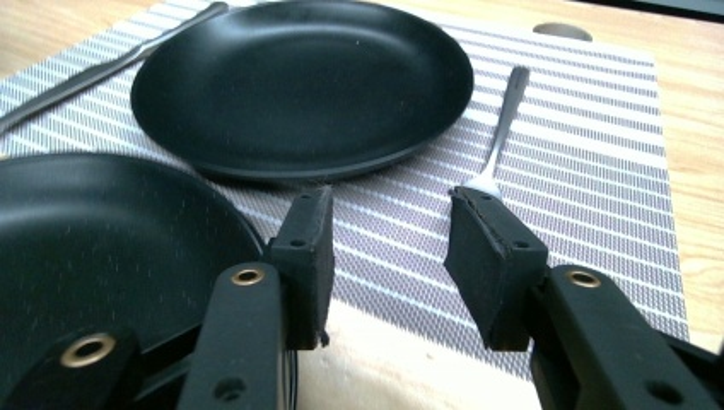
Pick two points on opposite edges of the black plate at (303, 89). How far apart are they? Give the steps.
Actual span ≈ 20.3 cm
Edges: (132, 95), (471, 86)
Span in pixels = √((471 - 132)² + (95 - 86)²) = 339 px
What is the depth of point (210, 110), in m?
0.24
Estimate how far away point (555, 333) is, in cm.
6.6
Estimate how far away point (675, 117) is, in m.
0.25
